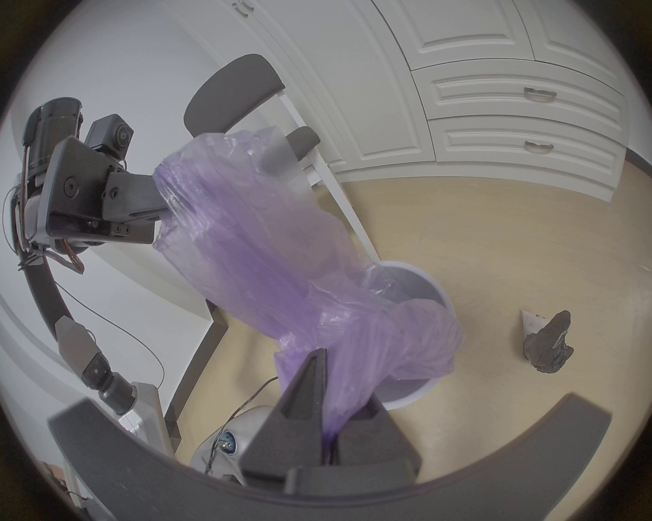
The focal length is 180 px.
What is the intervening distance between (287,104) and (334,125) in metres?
0.280

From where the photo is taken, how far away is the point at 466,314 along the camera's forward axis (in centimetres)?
35.7

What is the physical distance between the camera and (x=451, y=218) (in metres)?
0.522

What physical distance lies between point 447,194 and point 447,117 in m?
0.286

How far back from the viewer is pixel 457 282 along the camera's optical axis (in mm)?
410

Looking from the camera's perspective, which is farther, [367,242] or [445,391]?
[367,242]

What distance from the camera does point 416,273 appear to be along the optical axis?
0.835ft

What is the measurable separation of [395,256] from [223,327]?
897mm

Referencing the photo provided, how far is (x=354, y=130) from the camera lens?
0.663 meters

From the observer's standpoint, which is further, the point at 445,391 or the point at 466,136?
the point at 466,136

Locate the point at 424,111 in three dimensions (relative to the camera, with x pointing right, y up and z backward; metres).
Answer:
(0.345, 0.522, -0.446)

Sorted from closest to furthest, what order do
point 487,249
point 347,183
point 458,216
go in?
point 487,249 < point 458,216 < point 347,183

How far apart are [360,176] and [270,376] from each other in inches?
40.70

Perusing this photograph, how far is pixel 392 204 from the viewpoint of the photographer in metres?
0.711

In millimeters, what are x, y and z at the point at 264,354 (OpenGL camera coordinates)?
(-242, -368, -617)

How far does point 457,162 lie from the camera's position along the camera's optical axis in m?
0.543

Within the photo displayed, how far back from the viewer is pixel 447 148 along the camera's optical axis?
1.692 feet

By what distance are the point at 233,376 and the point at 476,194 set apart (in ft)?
4.049

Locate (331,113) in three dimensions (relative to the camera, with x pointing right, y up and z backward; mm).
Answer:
(25, 650, -635)

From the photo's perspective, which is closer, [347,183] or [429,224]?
[429,224]

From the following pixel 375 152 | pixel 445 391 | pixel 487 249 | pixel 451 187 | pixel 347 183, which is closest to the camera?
pixel 445 391

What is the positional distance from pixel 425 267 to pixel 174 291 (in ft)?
3.821

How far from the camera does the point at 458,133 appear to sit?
1.442ft
